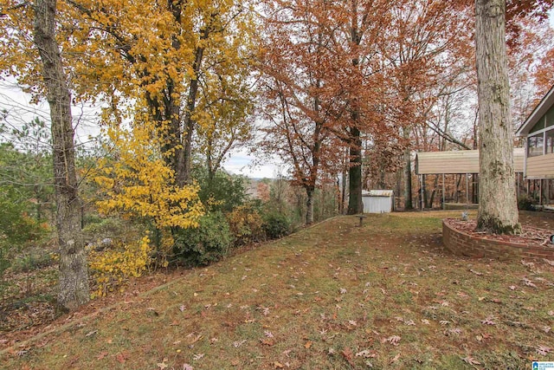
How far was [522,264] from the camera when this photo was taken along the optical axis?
4227 millimetres

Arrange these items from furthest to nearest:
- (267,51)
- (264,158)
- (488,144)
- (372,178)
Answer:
(372,178)
(264,158)
(267,51)
(488,144)

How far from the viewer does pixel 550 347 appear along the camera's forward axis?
2.37m

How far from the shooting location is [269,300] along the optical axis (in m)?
3.80

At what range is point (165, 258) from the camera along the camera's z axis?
17.9ft

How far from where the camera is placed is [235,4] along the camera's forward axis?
22.9 feet

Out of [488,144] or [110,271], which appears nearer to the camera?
[110,271]

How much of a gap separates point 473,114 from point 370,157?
12.5m

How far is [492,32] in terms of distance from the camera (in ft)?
16.9

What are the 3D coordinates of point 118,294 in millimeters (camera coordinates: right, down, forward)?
(-2617, 1797, 4430)

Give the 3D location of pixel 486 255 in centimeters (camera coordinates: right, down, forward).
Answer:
(364, 122, 466)

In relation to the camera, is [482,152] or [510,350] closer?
[510,350]

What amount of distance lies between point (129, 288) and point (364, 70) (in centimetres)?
829

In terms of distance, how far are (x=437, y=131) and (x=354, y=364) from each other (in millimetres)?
20542

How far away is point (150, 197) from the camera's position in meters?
4.72

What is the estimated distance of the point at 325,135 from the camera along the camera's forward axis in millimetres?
9422

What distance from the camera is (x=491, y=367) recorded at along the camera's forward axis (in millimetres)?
2225

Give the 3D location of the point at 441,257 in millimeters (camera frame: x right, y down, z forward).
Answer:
(3182, 1411, 5215)

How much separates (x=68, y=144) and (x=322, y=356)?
4.21 metres

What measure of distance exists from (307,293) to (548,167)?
11589 mm

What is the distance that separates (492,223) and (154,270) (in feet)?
21.7

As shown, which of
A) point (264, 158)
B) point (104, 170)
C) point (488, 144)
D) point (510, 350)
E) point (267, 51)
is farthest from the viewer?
point (264, 158)
